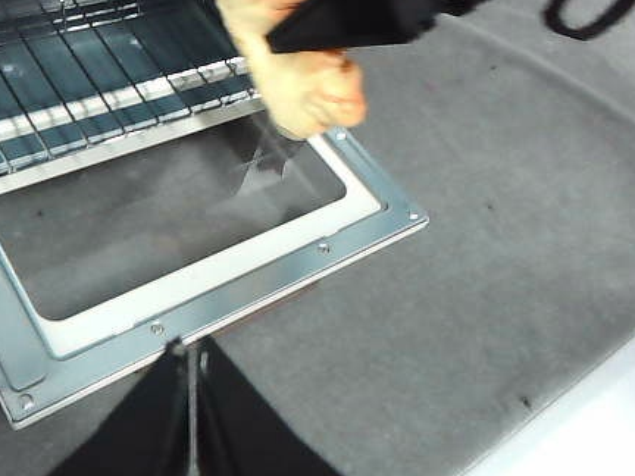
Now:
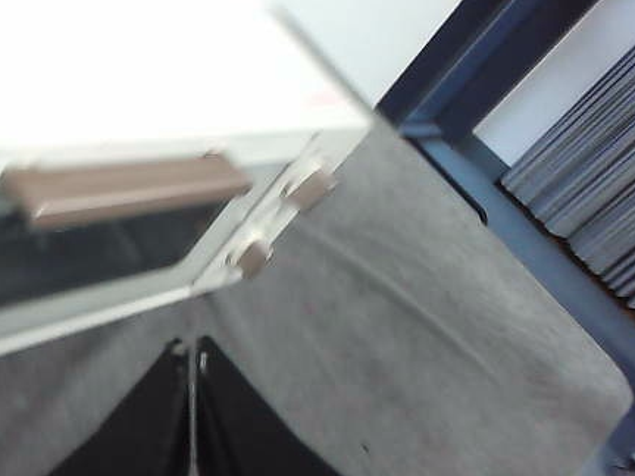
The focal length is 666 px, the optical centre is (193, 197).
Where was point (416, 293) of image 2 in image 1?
[563, 62]
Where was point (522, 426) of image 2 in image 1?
out of view
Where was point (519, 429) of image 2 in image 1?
out of view
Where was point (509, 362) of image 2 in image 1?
out of view
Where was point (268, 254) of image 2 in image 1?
hidden
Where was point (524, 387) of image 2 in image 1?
out of view
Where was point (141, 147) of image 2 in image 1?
out of view
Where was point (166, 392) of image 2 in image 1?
on the gripper
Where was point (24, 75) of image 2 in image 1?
out of view
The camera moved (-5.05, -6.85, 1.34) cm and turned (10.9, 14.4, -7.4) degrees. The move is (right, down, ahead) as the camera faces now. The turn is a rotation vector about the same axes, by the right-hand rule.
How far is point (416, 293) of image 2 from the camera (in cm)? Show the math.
In image 1: (563, 62)
Lens distortion: small
With the camera's turn undone = (563, 62) rotated by (-10.9, -14.4, 7.4) degrees = (369, 231)
Disparity in y = 231 - 293 = -62 px
Pixels from centre = 231 - 197 = 34 px
Depth = (focal length * move down - pixels from centre * move ahead) / disparity = (666 * (-6.85) - 34 * 1.34) / (-62) = (-4562.1 - 45.56) / (-62) = -4607.66 / (-62) = 74.3 cm
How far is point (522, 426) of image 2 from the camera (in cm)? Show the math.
In image 1: out of view, so can't triangulate
Estimated depth ~ 66.4 cm
